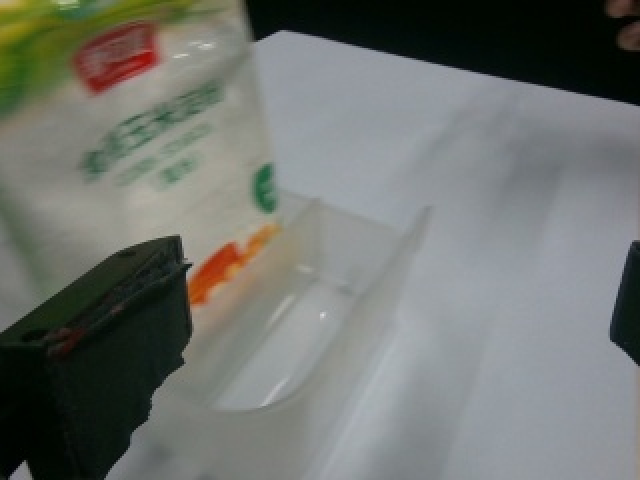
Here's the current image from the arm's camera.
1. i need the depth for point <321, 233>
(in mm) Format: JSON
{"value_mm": 258}
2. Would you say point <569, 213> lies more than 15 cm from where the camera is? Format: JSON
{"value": true}
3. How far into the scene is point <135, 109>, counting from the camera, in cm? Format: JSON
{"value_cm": 15.9}
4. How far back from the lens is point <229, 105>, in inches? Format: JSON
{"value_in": 7.8}
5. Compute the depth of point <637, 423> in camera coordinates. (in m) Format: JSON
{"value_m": 0.201}
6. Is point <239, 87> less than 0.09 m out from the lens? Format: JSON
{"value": false}
